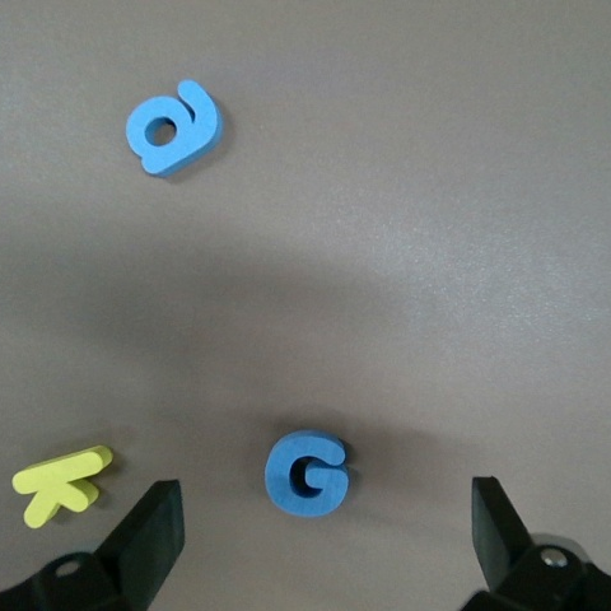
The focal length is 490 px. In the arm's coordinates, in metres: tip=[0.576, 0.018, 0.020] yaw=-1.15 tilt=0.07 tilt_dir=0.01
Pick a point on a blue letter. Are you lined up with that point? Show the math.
Blue letter: pixel (304, 471)
Where the gripper would land: (329, 465)
Error right in the image ~ -0.010 m
Error up in the image ~ -0.004 m
Image right, in the arm's axes = (cos(yaw), sin(yaw)) = (cos(-1.15), sin(-1.15)) = (0.408, -0.913)
Image up, in the arm's axes = (-sin(yaw), cos(yaw)) = (0.913, 0.408)
Move = error right * image right + error up * image up = -0.010 * (0.408, -0.913) + (-0.004) * (0.913, 0.408) = (-0.008, 0.007) m
Goal = tip + move = (0.576, 0.018) + (-0.008, 0.007) = (0.568, 0.025) m
Distance to move = sqrt((-0.008)**2 + 0.007**2) = 0.011 m
Lined up (within 0.02 m)? 0.011 < 0.02, so yes
